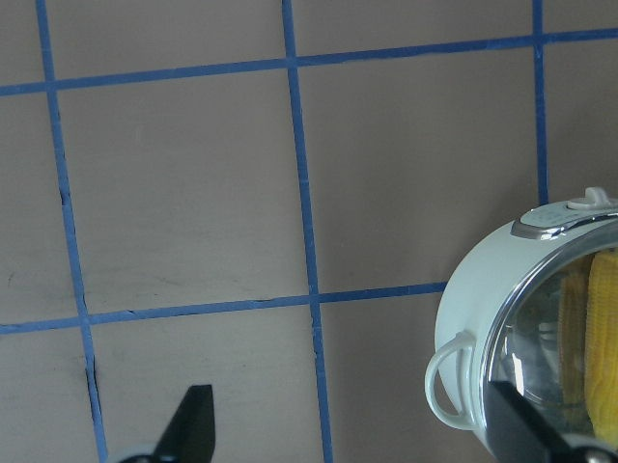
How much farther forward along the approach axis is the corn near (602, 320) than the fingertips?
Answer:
8.6 inches
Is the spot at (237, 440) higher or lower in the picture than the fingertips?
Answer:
Lower
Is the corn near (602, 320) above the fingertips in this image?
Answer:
Yes
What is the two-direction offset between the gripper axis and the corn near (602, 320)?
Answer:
Right by 9.3 inches; down by 1.6 inches
